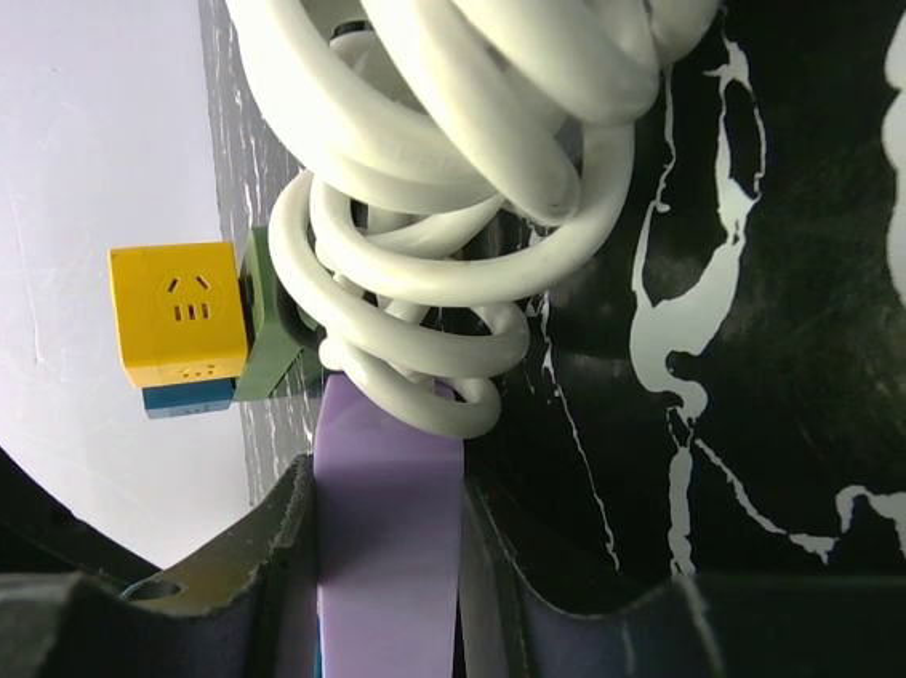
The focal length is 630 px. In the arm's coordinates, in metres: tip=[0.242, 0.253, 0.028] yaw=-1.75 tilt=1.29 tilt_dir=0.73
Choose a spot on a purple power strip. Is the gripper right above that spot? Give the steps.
Purple power strip: pixel (388, 478)
Where the gripper would land: (478, 460)
Gap right in the image ≈ 0.021 m, after correcting for the viewing angle (in raw pixels, the point is left of the landing spot)
Gap up in the image ≈ 0.007 m, after correcting for the viewing angle (in raw pixels, the point is below the landing spot)
Image right, in the arm's axes = (cos(yaw), sin(yaw)) = (cos(-1.75), sin(-1.75)) = (-0.178, -0.984)
Image up, in the arm's axes = (-sin(yaw), cos(yaw)) = (0.984, -0.178)
Move = gap right × image right + gap up × image up = 0.021 × (-0.178, -0.984) + 0.007 × (0.984, -0.178) = (0.003, -0.022) m
Goal = tip + move = (0.242, 0.253) + (0.003, -0.022) = (0.245, 0.231) m
Distance to move = √(0.003² + (-0.022)²) = 0.022 m
Lined up (within 0.02 m)? 0.022 ≥ 0.02, so no
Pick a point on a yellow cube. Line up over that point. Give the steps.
Yellow cube: pixel (181, 335)
Where the gripper would land: (478, 460)
Gap right in the image ≈ -0.182 m
Gap up in the image ≈ 0.010 m
Image right, in the arm's axes = (cos(yaw), sin(yaw)) = (cos(-1.75), sin(-1.75)) = (-0.178, -0.984)
Image up, in the arm's axes = (-sin(yaw), cos(yaw)) = (0.984, -0.178)
Move = gap right × image right + gap up × image up = -0.182 × (-0.178, -0.984) + 0.010 × (0.984, -0.178) = (0.042, 0.177) m
Goal = tip + move = (0.242, 0.253) + (0.042, 0.177) = (0.284, 0.430) m
Distance to move = √(0.042² + 0.177²) = 0.182 m
Lined up already (within 0.02 m)? 0.182 ≥ 0.02, so no
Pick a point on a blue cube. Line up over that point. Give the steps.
Blue cube: pixel (204, 395)
Where the gripper would land: (478, 460)
Gap right in the image ≈ -0.304 m
Gap up in the image ≈ -0.050 m, after correcting for the viewing angle (in raw pixels, the point is above the landing spot)
Image right, in the arm's axes = (cos(yaw), sin(yaw)) = (cos(-1.75), sin(-1.75)) = (-0.178, -0.984)
Image up, in the arm's axes = (-sin(yaw), cos(yaw)) = (0.984, -0.178)
Move = gap right × image right + gap up × image up = -0.304 × (-0.178, -0.984) + (-0.050) × (0.984, -0.178) = (0.005, 0.308) m
Goal = tip + move = (0.242, 0.253) + (0.005, 0.308) = (0.247, 0.561) m
Distance to move = √(0.005² + 0.308²) = 0.308 m
Lined up already (within 0.02 m)? 0.308 ≥ 0.02, so no
